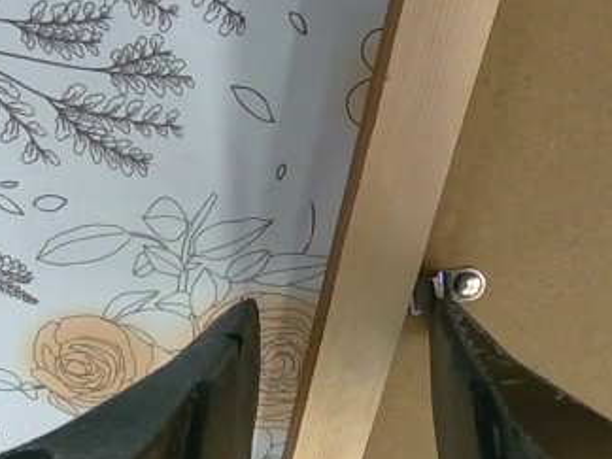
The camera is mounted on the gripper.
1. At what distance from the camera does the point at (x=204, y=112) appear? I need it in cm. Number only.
14.4
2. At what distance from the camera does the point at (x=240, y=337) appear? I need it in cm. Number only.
12.6
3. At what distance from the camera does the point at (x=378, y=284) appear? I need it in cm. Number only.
13.4
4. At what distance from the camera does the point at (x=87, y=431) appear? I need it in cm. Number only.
8.7
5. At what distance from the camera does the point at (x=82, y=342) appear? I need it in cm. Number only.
16.9
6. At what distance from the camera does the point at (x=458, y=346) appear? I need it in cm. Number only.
11.8
